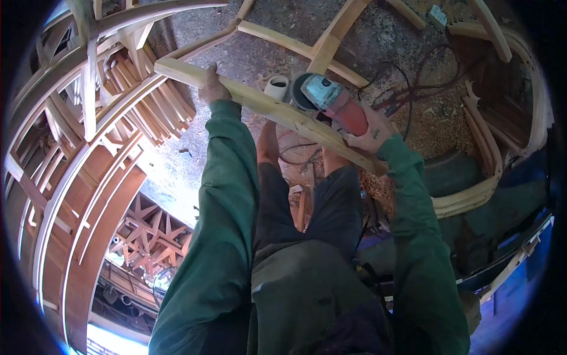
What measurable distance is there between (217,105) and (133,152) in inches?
76.36

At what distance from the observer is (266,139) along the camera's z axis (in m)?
0.755

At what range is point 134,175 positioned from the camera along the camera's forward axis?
1.791 metres

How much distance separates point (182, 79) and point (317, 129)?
0.353m

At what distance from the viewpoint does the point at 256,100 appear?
38.2cm

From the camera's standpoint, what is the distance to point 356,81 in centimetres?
71.0

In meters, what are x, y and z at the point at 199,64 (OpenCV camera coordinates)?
(-0.451, -0.583, 0.803)

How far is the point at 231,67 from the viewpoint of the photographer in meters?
0.812

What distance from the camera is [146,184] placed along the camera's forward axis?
194.1 cm

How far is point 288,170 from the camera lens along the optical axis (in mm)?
1312

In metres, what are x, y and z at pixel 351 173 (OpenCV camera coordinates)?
(0.231, 0.010, 0.561)

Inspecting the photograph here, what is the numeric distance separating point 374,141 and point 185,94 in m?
1.025

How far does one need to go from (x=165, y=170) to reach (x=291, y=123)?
1724 mm

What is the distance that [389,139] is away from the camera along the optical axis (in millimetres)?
311

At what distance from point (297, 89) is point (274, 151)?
361 millimetres

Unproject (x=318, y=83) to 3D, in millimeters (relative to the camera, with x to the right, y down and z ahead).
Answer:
(76, -176, 333)

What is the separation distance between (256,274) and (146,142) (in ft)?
5.465

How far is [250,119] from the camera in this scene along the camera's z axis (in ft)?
3.413
